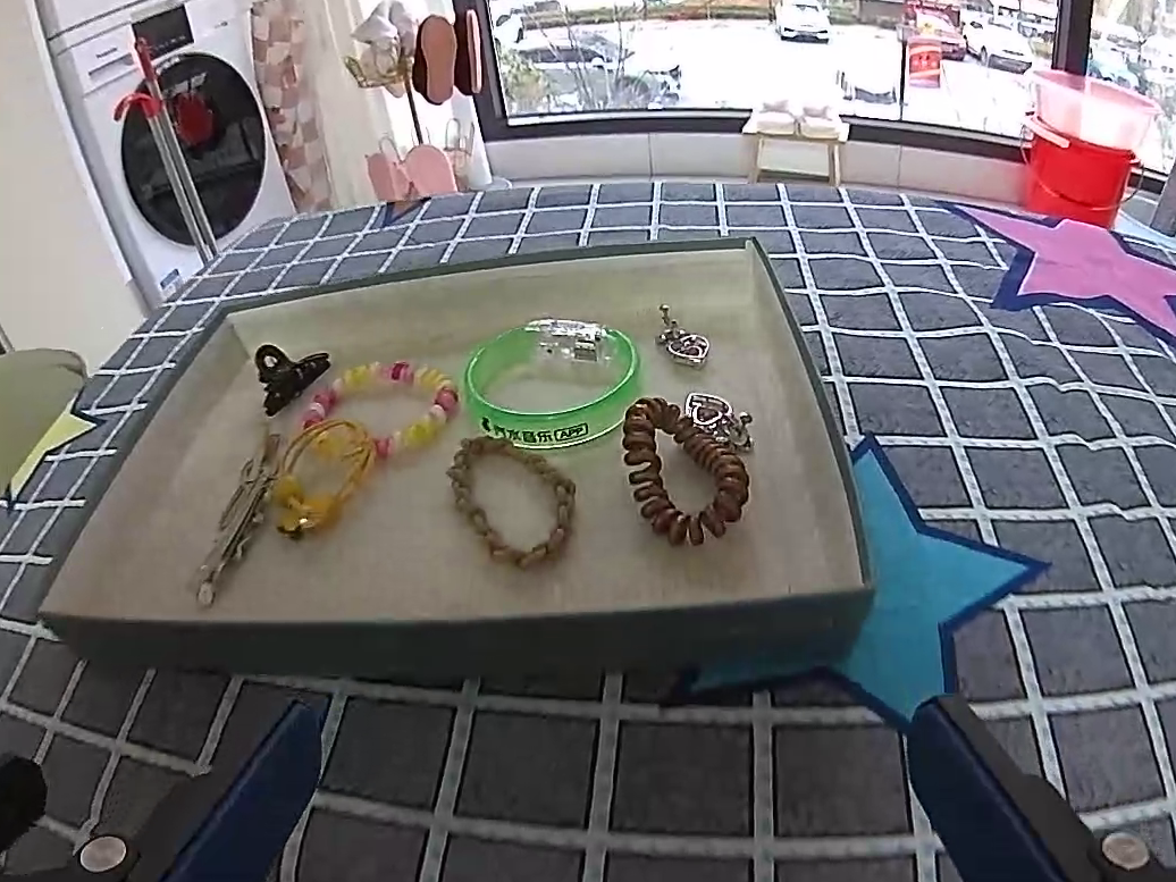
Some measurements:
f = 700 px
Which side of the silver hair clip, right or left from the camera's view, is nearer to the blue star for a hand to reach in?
Right
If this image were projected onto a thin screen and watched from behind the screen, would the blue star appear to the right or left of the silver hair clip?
Left
